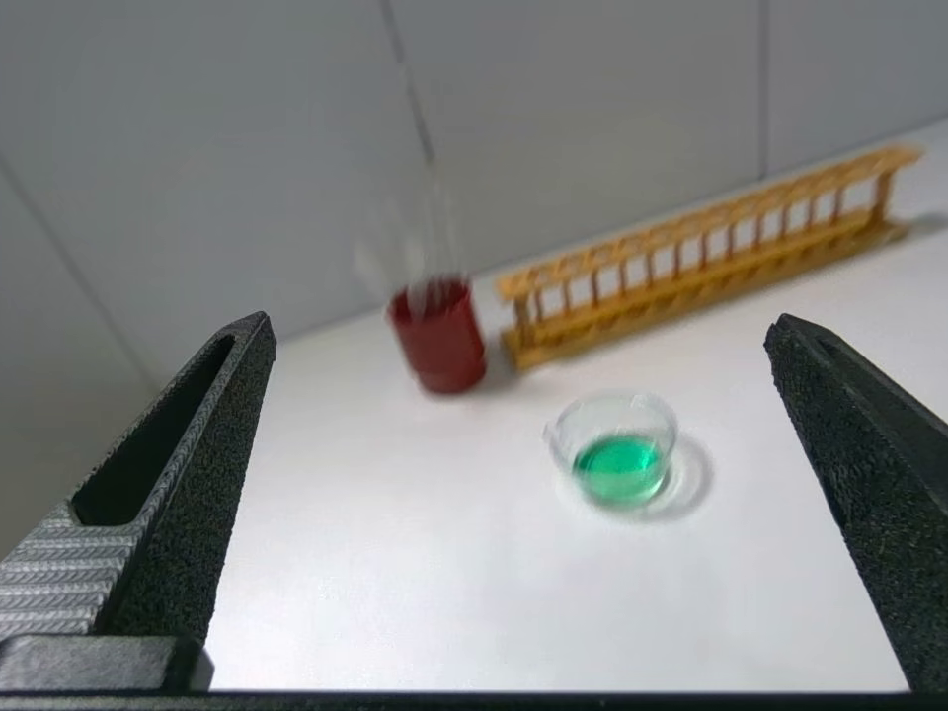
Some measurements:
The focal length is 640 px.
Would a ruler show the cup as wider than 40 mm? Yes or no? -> Yes.
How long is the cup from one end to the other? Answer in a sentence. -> The actual length of the cup is close to 106 mm.
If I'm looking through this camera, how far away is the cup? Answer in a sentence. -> From the look of it, the cup is 556 mm from the camera.
